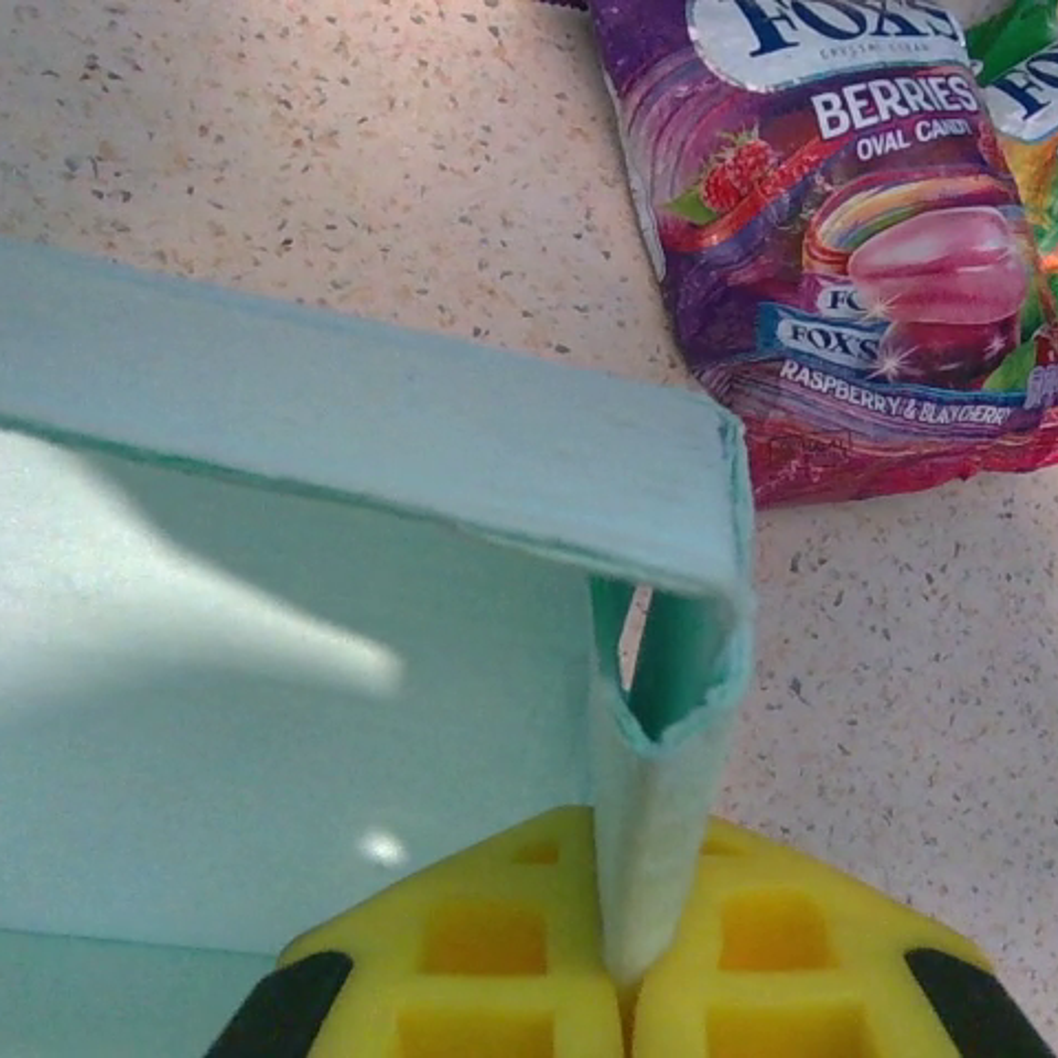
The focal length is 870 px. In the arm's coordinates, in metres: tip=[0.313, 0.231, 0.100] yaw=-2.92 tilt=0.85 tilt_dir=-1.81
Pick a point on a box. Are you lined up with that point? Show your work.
Box: at (239, 728)
Spot straight below the gripper: (512, 842)
Error right in the image: about -0.038 m
Error up in the image: about 0.016 m
Image right, in the arm's axes = (cos(yaw), sin(yaw)) = (cos(-2.92), sin(-2.92)) = (-0.976, -0.220)
Image up, in the arm's axes = (-sin(yaw), cos(yaw)) = (0.220, -0.976)
Move = error right * image right + error up * image up = -0.038 * (-0.976, -0.220) + 0.016 * (0.220, -0.976) = (0.041, -0.007) m
New position = tip + move = (0.313, 0.231) + (0.041, -0.007) = (0.354, 0.224) m
Distance to move = sqrt(0.041^2 + (-0.007)^2) = 0.042 m
Lined up (within 0.02 m)? 0.042 >= 0.02, so no
